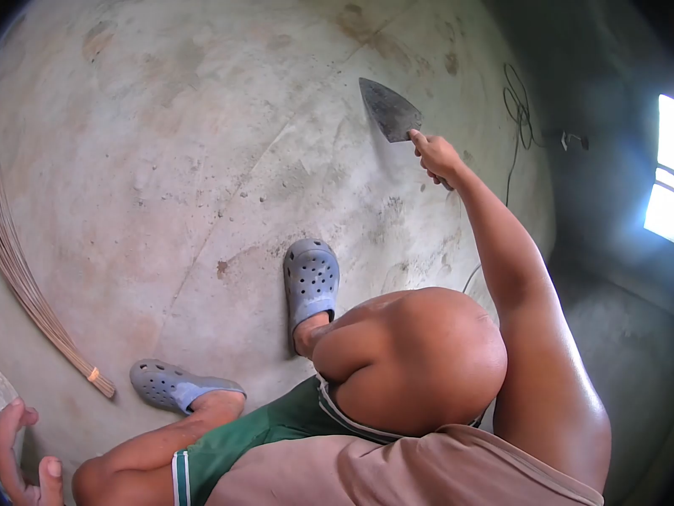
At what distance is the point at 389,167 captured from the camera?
62.0 cm

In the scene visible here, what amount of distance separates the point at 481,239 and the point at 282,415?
0.419 m

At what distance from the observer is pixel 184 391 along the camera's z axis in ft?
1.409

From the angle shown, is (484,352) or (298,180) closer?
(484,352)

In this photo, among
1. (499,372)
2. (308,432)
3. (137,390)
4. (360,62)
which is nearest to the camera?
(499,372)

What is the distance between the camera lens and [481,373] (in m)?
0.157

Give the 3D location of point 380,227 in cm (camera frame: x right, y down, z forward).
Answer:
(11.2, -6.5, 65.7)

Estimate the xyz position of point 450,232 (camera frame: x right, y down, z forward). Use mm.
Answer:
(385, -71, 823)

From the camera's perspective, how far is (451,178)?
411 mm

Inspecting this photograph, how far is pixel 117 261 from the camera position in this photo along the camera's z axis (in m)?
0.361

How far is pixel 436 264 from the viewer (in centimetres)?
83.5

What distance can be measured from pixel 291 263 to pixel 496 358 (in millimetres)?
421

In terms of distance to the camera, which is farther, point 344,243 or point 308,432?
point 344,243

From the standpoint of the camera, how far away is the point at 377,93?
0.507 m

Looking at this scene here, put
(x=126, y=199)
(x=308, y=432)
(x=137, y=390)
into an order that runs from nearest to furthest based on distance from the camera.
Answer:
(x=308, y=432), (x=126, y=199), (x=137, y=390)

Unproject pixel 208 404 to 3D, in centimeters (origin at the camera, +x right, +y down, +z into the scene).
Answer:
(-27.3, 32.1, 43.4)

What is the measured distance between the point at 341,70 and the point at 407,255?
1.723ft

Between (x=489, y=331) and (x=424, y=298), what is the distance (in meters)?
0.068

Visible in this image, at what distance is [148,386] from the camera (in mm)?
384

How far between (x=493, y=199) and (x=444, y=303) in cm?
24.3

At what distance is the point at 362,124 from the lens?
0.544 metres

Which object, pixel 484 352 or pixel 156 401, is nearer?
pixel 484 352

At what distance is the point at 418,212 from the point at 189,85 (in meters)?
0.653
